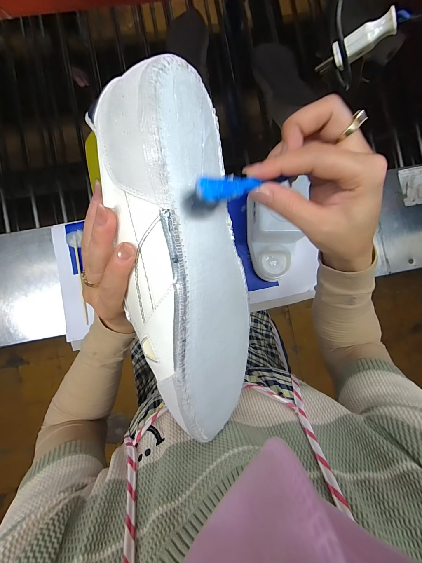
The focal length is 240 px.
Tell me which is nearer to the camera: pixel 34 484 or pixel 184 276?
pixel 184 276

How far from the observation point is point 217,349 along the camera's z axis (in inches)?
7.13

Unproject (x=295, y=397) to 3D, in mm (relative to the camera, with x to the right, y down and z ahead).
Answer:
(89, 122, 249)

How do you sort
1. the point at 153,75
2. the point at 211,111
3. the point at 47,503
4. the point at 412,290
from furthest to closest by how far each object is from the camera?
the point at 412,290 → the point at 47,503 → the point at 211,111 → the point at 153,75

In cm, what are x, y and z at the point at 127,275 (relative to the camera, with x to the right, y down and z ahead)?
(-5.8, -0.4, 16.3)

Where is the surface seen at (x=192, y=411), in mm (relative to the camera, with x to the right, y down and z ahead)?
(-13, 93, 170)

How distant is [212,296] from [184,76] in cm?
13.7

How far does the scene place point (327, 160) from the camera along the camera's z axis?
15.6 centimetres

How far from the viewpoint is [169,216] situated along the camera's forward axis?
0.144m

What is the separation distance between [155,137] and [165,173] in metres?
0.018

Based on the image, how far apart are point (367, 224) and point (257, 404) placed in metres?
0.199

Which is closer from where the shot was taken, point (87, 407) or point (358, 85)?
point (87, 407)

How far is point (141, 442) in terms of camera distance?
0.234 metres

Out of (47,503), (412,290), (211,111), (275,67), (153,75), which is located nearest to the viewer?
(153,75)

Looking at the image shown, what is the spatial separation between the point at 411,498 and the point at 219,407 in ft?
0.454

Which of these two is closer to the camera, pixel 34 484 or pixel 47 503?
pixel 47 503

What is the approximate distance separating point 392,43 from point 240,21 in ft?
1.770

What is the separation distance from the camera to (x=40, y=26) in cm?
56.5

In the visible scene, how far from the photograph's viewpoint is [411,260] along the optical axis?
55.3 centimetres

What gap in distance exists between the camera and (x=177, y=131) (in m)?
0.138

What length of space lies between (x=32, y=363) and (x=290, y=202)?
1.580 meters

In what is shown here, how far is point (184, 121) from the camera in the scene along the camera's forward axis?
0.462 feet

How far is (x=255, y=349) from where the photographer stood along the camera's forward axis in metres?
0.484
